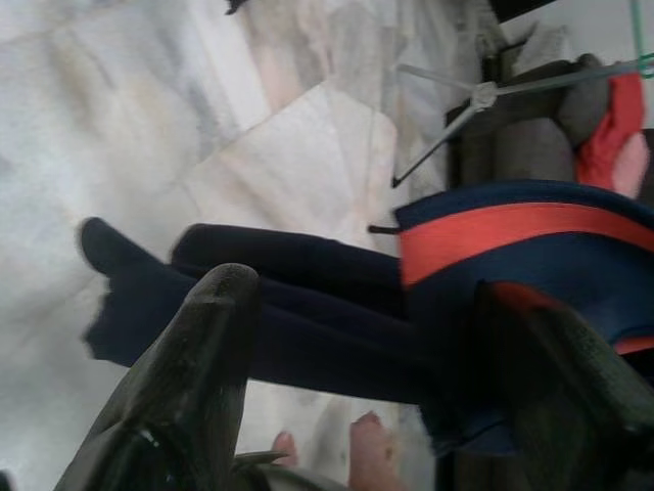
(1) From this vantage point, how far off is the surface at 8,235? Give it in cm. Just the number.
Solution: 55.2
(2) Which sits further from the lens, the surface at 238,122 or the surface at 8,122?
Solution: surface at 238,122
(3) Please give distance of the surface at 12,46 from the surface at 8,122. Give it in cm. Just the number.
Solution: 10.4
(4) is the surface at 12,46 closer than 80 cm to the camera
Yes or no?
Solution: yes
